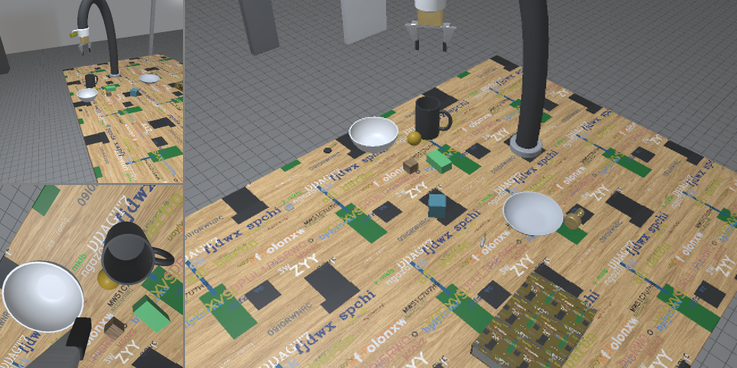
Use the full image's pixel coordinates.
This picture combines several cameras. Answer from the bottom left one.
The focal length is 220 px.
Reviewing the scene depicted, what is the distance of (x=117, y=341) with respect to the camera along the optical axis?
0.441 m

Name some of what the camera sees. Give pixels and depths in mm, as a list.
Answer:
- ball [106, 281]: 349 mm
- block [150, 314]: 380 mm
- mug [130, 255]: 363 mm
- bowl [43, 296]: 414 mm
- cube [114, 328]: 397 mm

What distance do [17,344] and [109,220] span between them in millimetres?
315

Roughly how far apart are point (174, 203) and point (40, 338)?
1.179 ft

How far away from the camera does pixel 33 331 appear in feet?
1.485

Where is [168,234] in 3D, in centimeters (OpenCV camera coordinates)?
(12.8, -7.1, 34.6)

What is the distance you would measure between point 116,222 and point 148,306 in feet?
0.513

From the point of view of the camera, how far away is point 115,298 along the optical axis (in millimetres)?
404

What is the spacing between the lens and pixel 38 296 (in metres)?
0.414

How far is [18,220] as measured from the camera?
1001 mm

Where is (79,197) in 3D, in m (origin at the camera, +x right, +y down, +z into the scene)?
(-0.018, -0.123, 0.343)

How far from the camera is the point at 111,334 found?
40.2cm

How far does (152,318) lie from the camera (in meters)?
0.383

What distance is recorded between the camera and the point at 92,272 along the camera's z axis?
388 mm
